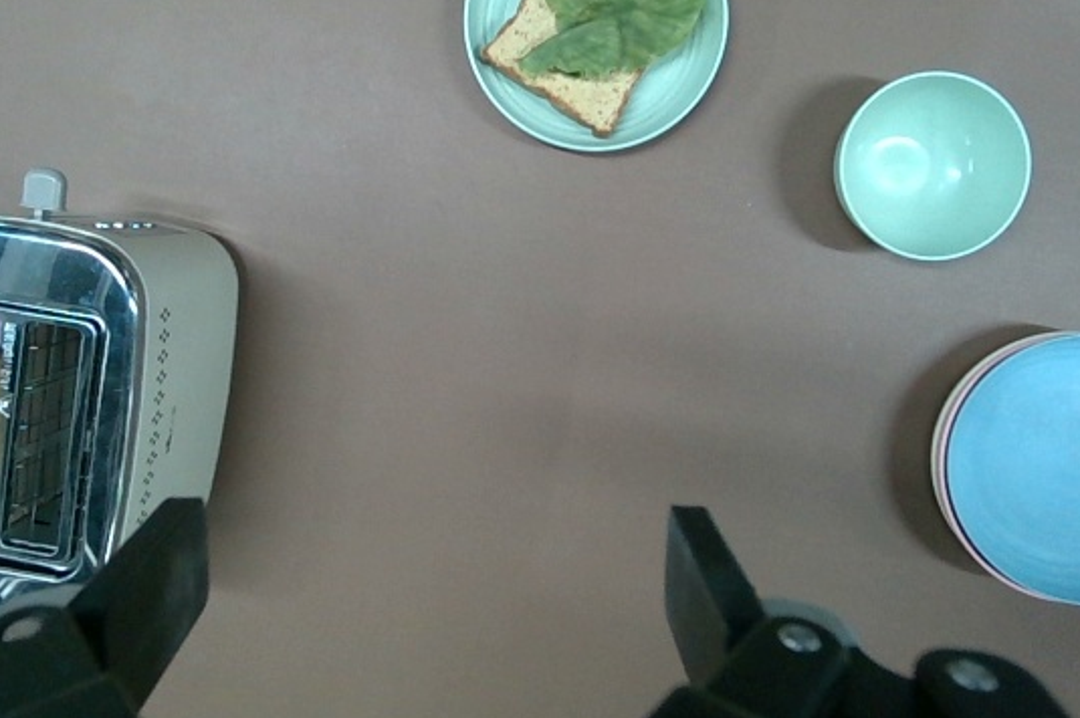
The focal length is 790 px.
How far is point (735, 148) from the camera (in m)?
0.613
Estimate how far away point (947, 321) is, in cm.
61.0
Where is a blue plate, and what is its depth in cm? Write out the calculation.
Pixel: (1038, 434)
Opposite edges: (1036, 345), (1036, 593)
Size in the image = 593 − 345 = 248 px
Physical size ≈ 18.6 cm
Distance from the camera = focal length × physical size ÷ size in the image = 790 × 18.6 ÷ 248 = 59.3 cm
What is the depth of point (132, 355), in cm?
46.0
